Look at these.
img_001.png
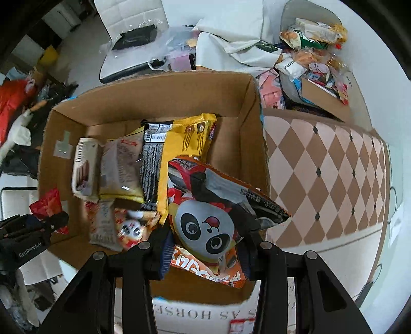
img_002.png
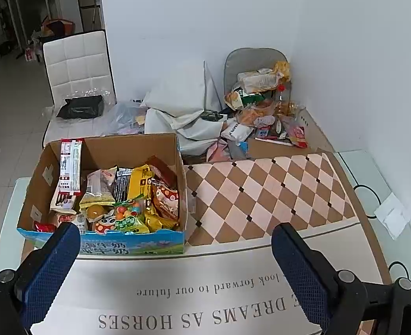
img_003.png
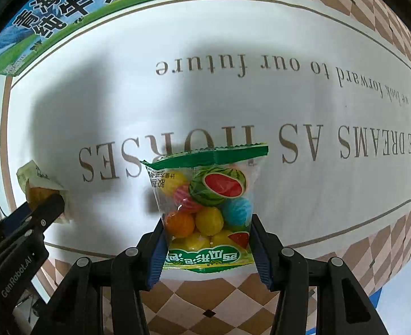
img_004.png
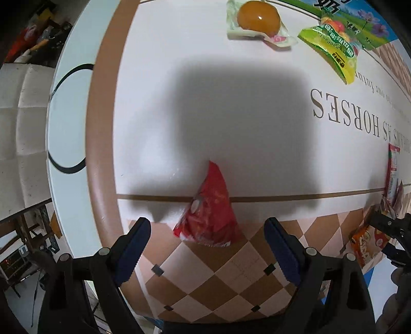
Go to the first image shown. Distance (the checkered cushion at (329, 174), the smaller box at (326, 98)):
56.9 centimetres
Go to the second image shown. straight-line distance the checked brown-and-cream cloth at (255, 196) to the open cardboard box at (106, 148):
39.6 centimetres
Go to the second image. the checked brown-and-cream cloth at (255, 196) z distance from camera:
61.3 centimetres
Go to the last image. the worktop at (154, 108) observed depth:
11.3 centimetres
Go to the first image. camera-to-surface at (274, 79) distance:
63.7 centimetres
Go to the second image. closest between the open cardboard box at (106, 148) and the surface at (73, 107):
the open cardboard box at (106, 148)
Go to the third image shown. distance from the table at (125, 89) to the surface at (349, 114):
17.5 centimetres
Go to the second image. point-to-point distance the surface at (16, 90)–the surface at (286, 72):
299.5 centimetres
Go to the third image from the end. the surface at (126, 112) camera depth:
113.2 centimetres
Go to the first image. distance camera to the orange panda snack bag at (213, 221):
8.0 centimetres
